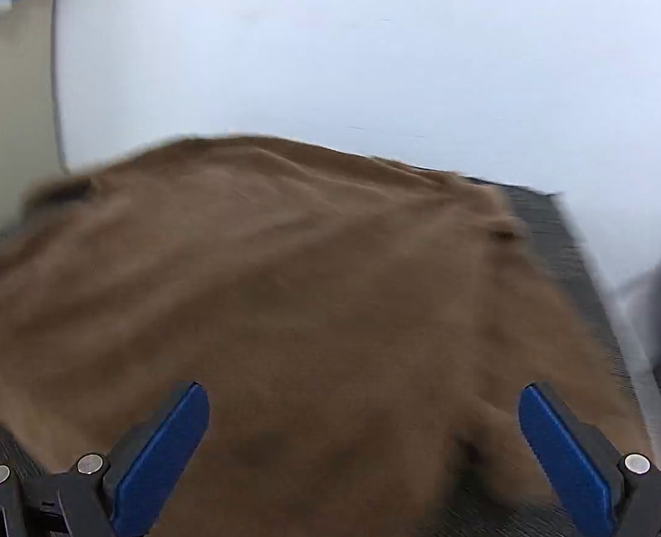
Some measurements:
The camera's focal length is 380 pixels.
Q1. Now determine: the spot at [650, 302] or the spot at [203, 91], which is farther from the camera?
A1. the spot at [203, 91]

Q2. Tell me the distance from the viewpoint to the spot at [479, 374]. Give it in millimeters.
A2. 208 mm

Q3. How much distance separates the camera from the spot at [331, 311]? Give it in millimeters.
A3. 249 mm

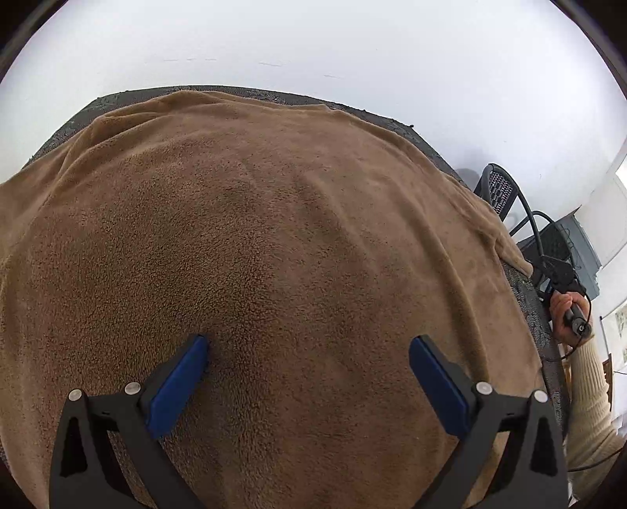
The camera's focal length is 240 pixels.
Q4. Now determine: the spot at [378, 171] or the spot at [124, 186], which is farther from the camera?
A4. the spot at [378, 171]

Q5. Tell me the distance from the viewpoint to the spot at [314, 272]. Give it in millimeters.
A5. 133 mm

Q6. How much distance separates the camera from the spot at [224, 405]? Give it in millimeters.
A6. 83 mm

